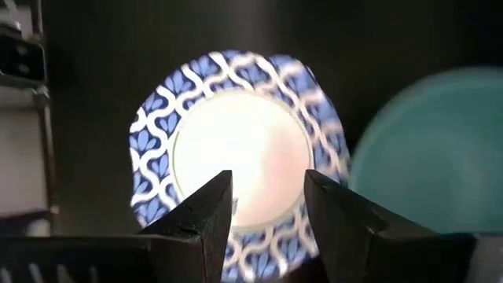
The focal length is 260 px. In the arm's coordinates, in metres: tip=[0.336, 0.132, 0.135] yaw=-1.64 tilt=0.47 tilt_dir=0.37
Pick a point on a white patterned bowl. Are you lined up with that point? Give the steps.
White patterned bowl: at (238, 115)
Where the gripper would land: (290, 170)
Gap right in the picture ≈ -0.049 m
Gap up in the picture ≈ 0.051 m
Picture right, in the arm's axes = (cos(yaw), sin(yaw)) = (cos(-1.64), sin(-1.64)) = (-0.069, -0.998)
Picture up, in the arm's axes = (-sin(yaw), cos(yaw)) = (0.998, -0.069)
Move = gap right × picture right + gap up × picture up = -0.049 × (-0.069, -0.998) + 0.051 × (0.998, -0.069) = (0.054, 0.045) m
New position = tip + move = (0.336, 0.132) + (0.054, 0.045) = (0.390, 0.177) m
Length of the move = √(0.054² + 0.045²) = 0.070 m
Lined up (within 0.02 m)? 0.070 ≥ 0.02, so no
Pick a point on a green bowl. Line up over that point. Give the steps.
Green bowl: at (427, 171)
Where the gripper would land: (290, 170)
Gap right in the picture ≈ 0.112 m
Gap up in the picture ≈ -0.001 m
Picture right, in the arm's axes = (cos(yaw), sin(yaw)) = (cos(-1.64), sin(-1.64)) = (-0.069, -0.998)
Picture up, in the arm's axes = (-sin(yaw), cos(yaw)) = (0.998, -0.069)
Move = gap right × picture right + gap up × picture up = 0.112 × (-0.069, -0.998) + (-0.001) × (0.998, -0.069) = (-0.009, -0.112) m
New position = tip + move = (0.336, 0.132) + (-0.009, -0.112) = (0.327, 0.020) m
Length of the move = √((-0.009)² + (-0.112)²) = 0.112 m
Lined up to begin with (within 0.02 m)? 0.112 ≥ 0.02, so no
